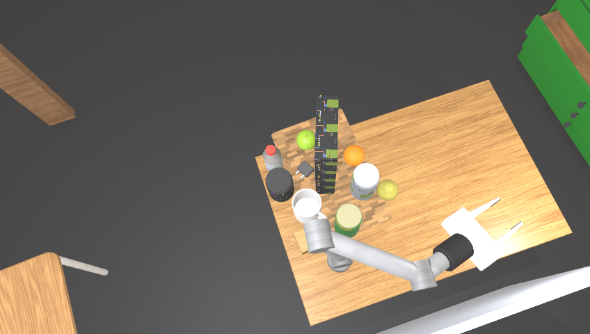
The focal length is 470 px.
From the camera, how far is pixel x=392, y=182 (cm)? Digits only.
146
Taking 200 cm as the threshold, is pixel x=299, y=168 beyond it from the camera? Yes or no?
no
Is pixel x=547, y=116 more than 400 cm from where the picture was taken? Yes or no?
no
